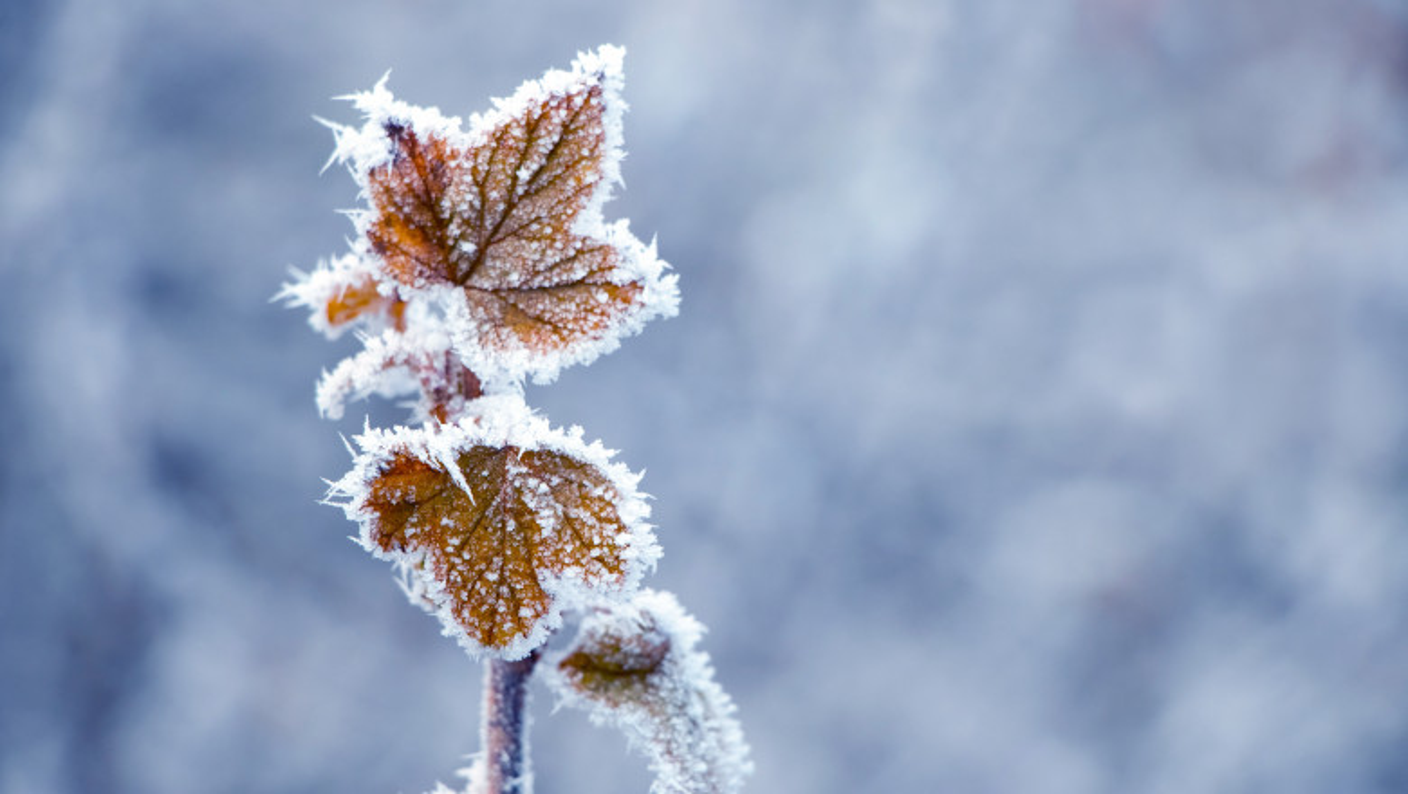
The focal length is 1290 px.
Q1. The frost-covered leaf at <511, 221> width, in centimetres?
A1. 3.5

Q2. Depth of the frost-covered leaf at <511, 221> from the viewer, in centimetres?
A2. 13.2

